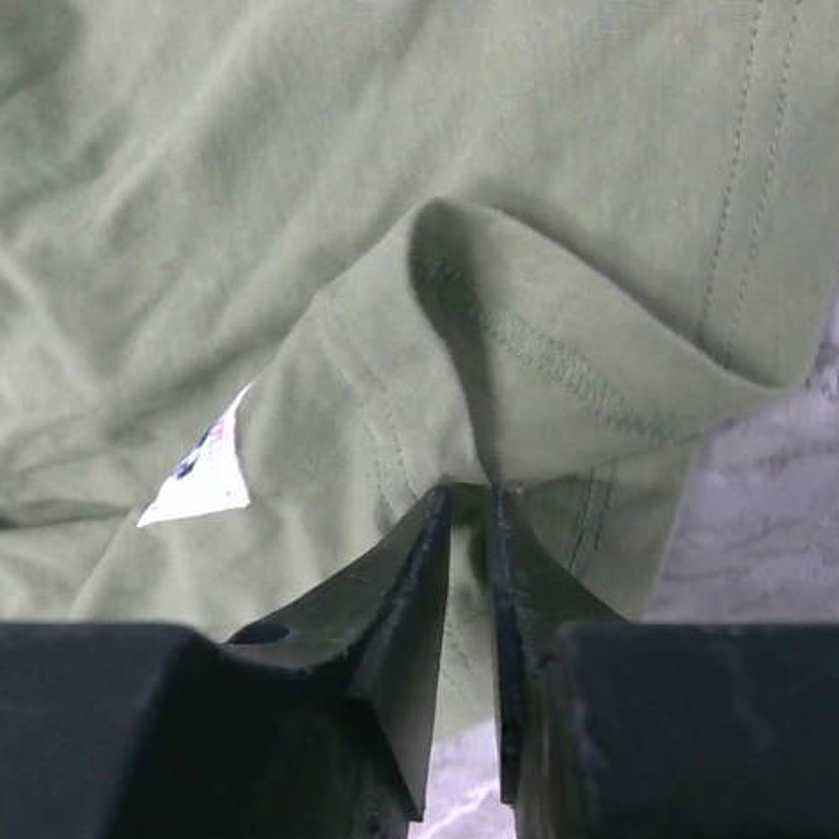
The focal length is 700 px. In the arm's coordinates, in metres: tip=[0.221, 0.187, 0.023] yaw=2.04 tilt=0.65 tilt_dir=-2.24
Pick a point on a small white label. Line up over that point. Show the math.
Small white label: at (206, 483)
Going straight down, the gripper lands at: (472, 501)
Offset right in the picture: about -0.070 m
Offset up in the picture: about -0.004 m
Picture right, in the arm's axes = (cos(yaw), sin(yaw)) = (cos(2.04), sin(2.04)) = (-0.452, 0.892)
Picture up, in the arm's axes = (-sin(yaw), cos(yaw)) = (-0.892, -0.452)
Move = offset right * picture right + offset up * picture up = -0.070 * (-0.452, 0.892) + (-0.004) * (-0.892, -0.452) = (0.035, -0.061) m
New position = tip + move = (0.221, 0.187) + (0.035, -0.061) = (0.256, 0.126) m
Length of the move = sqrt(0.035^2 + (-0.061)^2) = 0.070 m
Lined up already (within 0.02 m)? 0.070 >= 0.02, so no
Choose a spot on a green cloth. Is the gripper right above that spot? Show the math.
Green cloth: at (506, 240)
Going straight down, the gripper lands at: (472, 501)
Offset right in the picture: about 0.007 m
Offset up in the picture: about 0.055 m
Picture right, in the arm's axes = (cos(yaw), sin(yaw)) = (cos(2.04), sin(2.04)) = (-0.452, 0.892)
Picture up, in the arm's axes = (-sin(yaw), cos(yaw)) = (-0.892, -0.452)
Move = offset right * picture right + offset up * picture up = 0.007 * (-0.452, 0.892) + 0.055 * (-0.892, -0.452) = (-0.052, -0.019) m
New position = tip + move = (0.221, 0.187) + (-0.052, -0.019) = (0.169, 0.168) m
Length of the move = sqrt((-0.052)^2 + (-0.019)^2) = 0.055 m
Lined up (within 0.02 m)? 0.055 >= 0.02, so no
